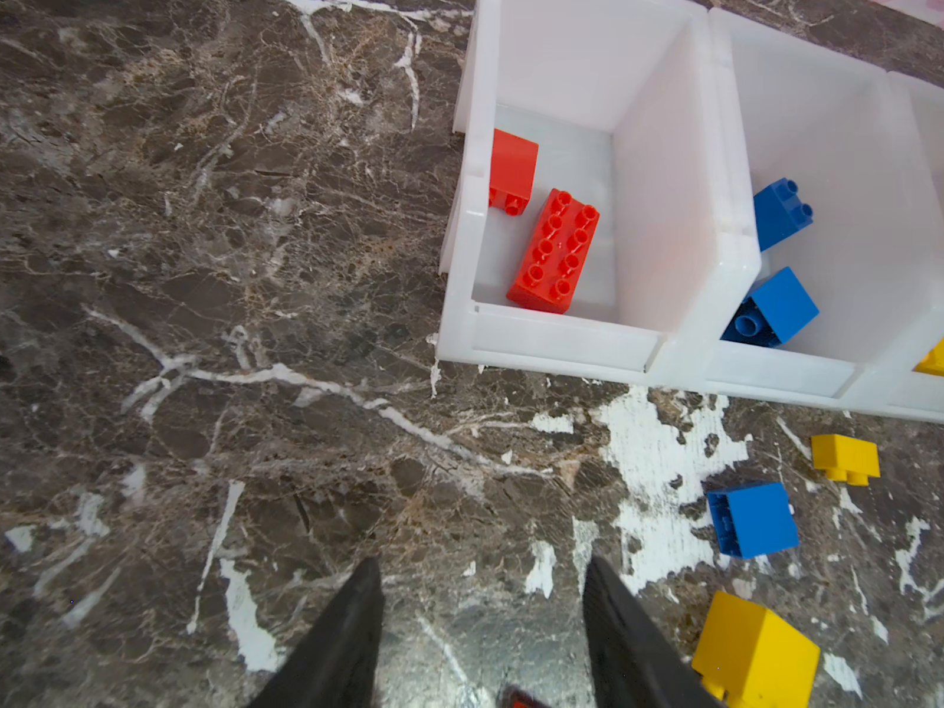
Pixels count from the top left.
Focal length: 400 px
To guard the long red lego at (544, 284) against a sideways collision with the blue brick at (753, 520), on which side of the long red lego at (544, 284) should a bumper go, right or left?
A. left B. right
B
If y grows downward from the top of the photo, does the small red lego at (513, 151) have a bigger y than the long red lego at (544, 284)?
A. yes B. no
B
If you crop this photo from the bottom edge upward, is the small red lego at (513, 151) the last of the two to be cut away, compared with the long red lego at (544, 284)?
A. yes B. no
A
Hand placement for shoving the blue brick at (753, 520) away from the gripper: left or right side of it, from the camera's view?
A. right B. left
B
